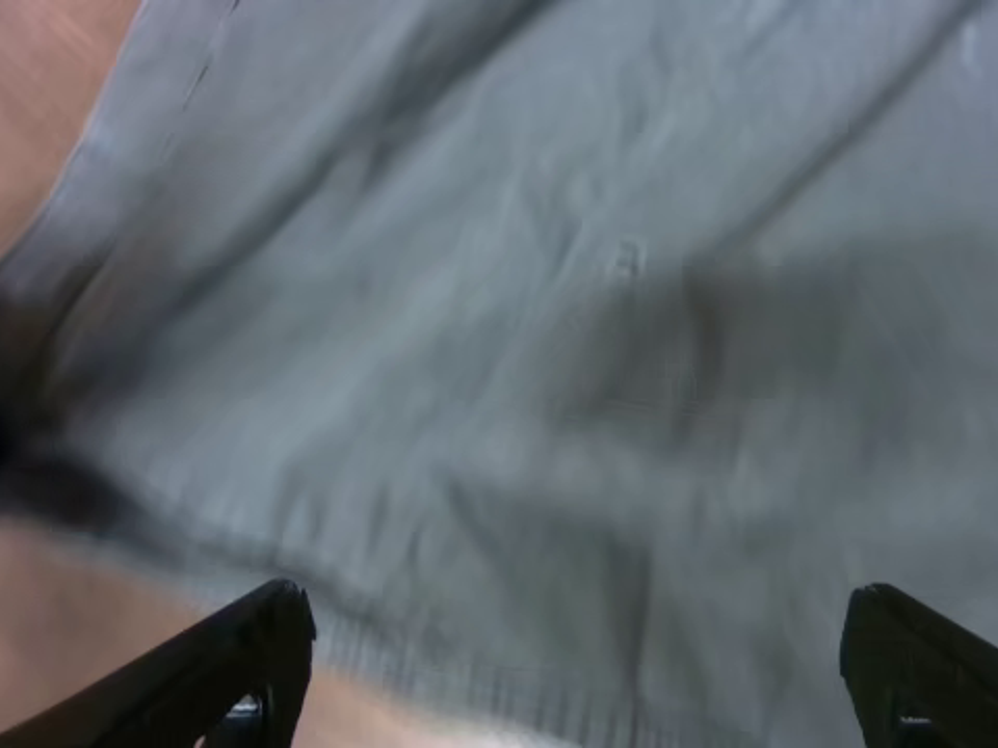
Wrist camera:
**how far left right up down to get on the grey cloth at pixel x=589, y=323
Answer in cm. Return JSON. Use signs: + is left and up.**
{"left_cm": -0.3, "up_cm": 0.6}

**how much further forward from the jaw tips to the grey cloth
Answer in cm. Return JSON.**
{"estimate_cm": 10.3}

